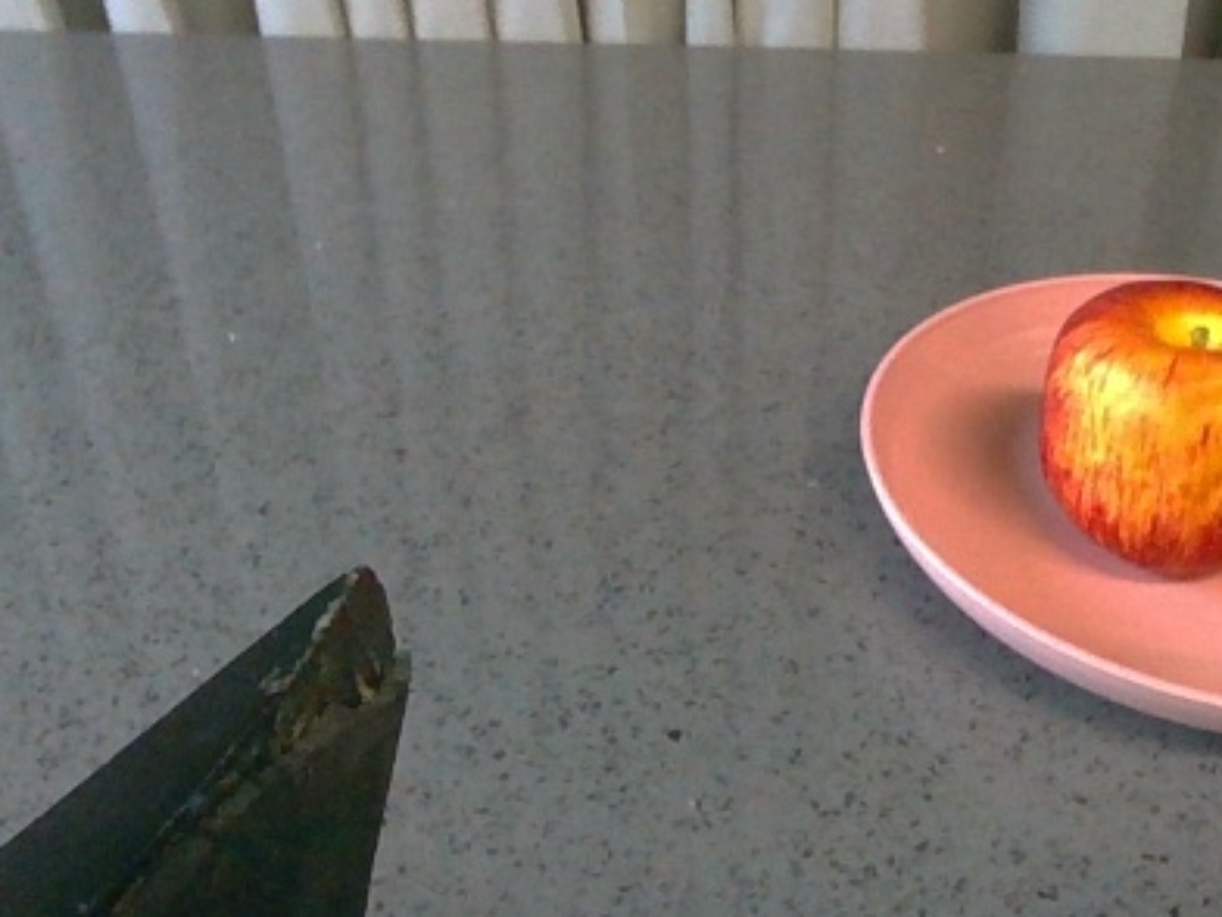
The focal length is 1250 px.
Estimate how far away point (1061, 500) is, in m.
0.33
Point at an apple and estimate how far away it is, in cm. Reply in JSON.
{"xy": [1179, 413], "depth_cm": 29.0}
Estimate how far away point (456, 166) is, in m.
0.58
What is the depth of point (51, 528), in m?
0.34
